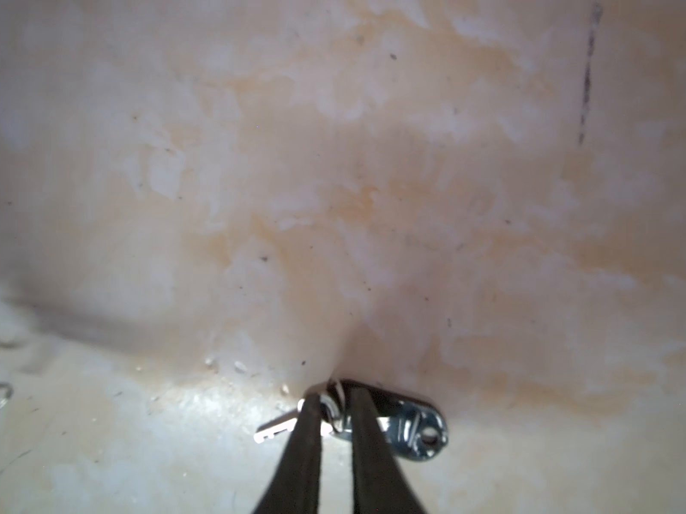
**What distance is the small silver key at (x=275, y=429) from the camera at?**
11.4 cm

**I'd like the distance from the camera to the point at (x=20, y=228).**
11.1 cm

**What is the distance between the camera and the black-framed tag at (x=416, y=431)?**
11.0 cm

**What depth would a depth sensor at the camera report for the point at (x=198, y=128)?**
10.5 cm

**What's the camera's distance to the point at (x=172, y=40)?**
10.2 cm

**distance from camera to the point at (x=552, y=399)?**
10.9 cm

